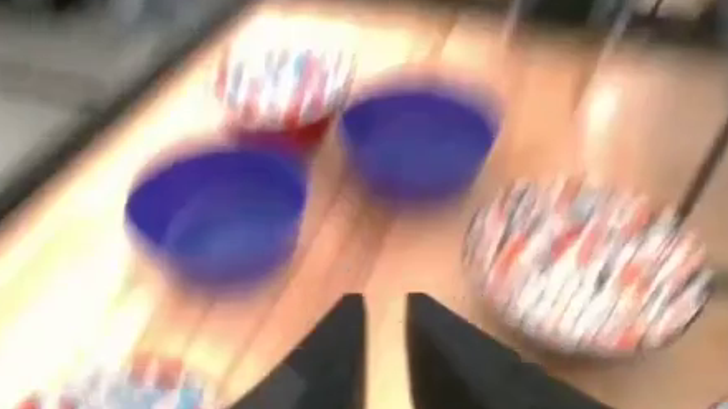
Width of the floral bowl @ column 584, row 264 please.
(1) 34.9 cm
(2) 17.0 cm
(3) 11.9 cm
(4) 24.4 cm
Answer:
3
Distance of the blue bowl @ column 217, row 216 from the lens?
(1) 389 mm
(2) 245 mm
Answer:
1
